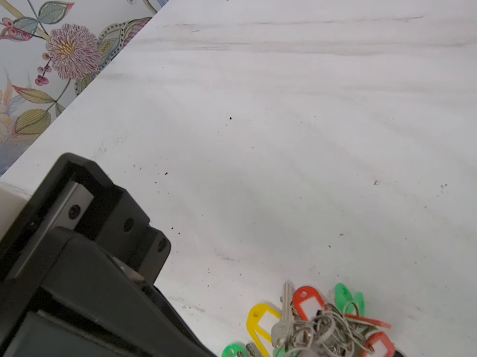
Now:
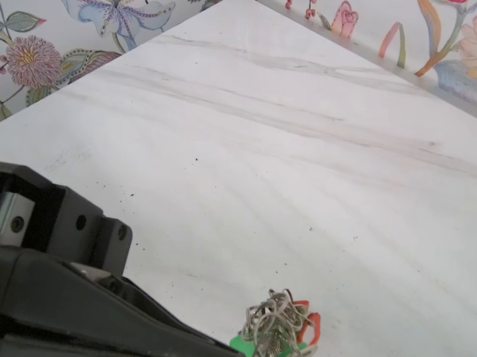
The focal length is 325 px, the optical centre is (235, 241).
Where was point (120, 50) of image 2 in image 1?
[153, 12]
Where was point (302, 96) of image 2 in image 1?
[360, 0]
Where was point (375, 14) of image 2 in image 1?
out of view
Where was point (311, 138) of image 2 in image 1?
[374, 56]
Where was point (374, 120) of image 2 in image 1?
[472, 3]
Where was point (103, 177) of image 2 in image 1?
[139, 158]
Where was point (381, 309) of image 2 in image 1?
out of view
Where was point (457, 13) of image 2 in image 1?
out of view
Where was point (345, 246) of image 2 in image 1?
[427, 201]
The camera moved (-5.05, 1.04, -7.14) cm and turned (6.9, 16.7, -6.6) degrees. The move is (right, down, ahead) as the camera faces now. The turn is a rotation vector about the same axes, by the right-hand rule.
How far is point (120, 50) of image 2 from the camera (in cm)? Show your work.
In image 1: (153, 12)
Lens distortion: small, but non-square pixels can throw off triangulation
Depth by eye ≈ 65.7 cm
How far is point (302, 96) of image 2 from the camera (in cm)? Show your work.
In image 1: (360, 0)
Lens distortion: small, but non-square pixels can throw off triangulation
Depth by eye ≈ 49.5 cm
